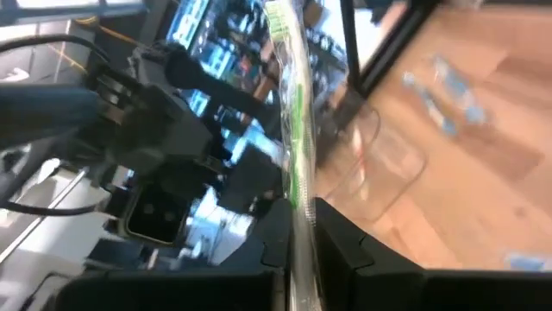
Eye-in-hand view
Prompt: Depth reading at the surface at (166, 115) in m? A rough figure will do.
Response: 0.18

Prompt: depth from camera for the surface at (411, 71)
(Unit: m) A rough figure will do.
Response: 0.52

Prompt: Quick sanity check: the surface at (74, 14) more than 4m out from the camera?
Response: no

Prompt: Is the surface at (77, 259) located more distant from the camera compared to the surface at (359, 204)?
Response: yes

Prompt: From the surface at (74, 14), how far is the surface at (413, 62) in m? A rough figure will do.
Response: 2.88

